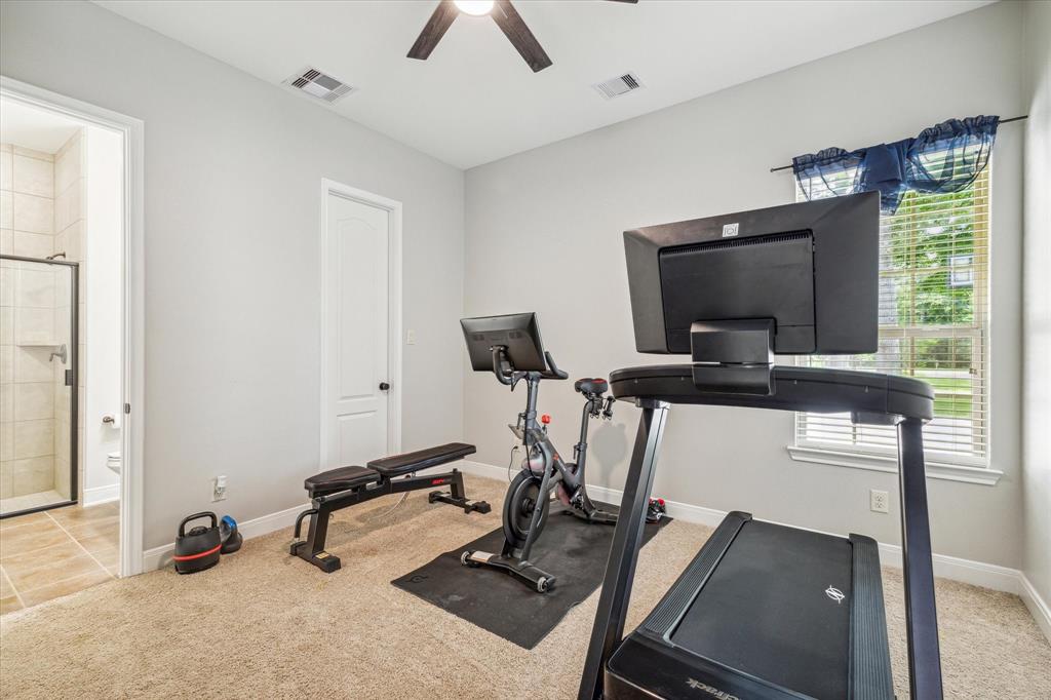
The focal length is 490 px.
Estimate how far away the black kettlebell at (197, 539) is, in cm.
255.3
